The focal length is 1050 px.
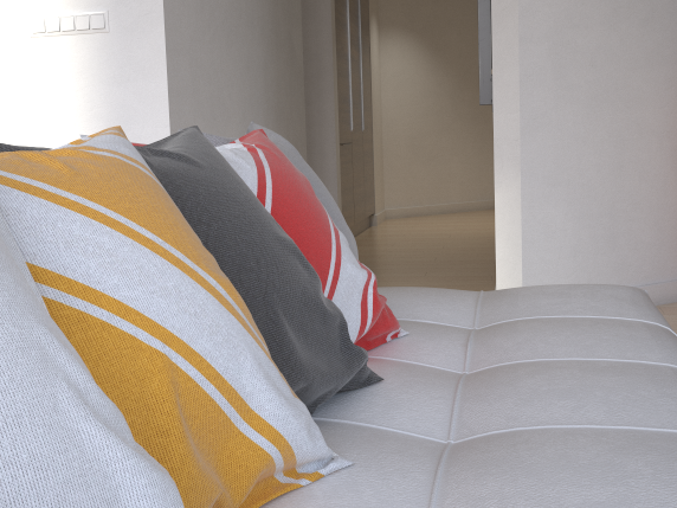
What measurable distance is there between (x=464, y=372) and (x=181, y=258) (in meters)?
0.87

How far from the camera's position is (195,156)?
1477mm

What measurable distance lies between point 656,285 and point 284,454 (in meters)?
3.95

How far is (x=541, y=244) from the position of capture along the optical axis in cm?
436

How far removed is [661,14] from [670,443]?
374cm

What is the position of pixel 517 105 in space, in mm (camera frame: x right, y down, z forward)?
(711, -589, 4237)

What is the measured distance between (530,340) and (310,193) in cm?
48

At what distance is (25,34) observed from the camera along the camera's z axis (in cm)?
391

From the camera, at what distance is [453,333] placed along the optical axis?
6.73 feet

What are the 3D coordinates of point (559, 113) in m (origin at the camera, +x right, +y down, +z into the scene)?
(0.90, -0.58, 4.36)

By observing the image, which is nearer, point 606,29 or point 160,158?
point 160,158

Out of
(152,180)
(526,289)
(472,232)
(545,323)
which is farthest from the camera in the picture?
(472,232)

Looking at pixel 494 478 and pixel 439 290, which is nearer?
pixel 494 478

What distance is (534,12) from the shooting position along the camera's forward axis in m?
4.24

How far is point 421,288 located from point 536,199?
6.16 ft

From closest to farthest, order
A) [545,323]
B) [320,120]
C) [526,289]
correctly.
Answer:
[545,323] < [526,289] < [320,120]

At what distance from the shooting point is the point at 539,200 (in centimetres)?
433

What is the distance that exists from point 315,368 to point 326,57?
613cm

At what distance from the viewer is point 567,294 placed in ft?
7.86

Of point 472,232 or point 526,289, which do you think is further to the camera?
point 472,232

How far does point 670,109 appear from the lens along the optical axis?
4755 millimetres

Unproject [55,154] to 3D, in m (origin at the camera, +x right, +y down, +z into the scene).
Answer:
(-0.30, -0.11, 1.11)

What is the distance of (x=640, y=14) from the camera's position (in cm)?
460
